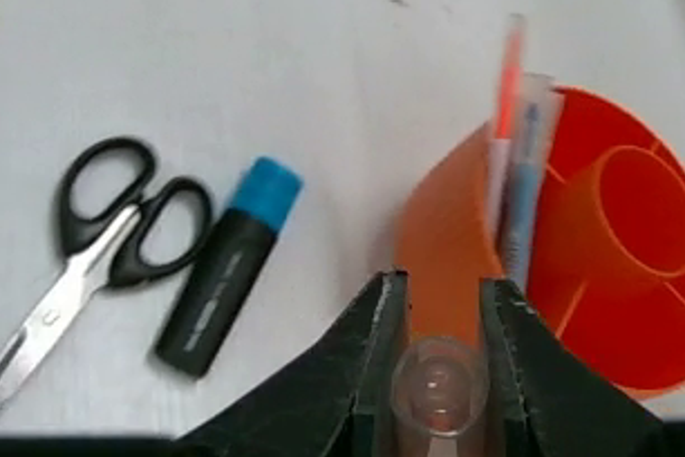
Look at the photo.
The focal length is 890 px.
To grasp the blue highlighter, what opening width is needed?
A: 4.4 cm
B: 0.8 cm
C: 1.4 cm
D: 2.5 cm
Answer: D
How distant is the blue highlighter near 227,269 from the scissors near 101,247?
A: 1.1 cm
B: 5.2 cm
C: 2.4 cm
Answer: B
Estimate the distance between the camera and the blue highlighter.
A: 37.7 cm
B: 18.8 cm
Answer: A
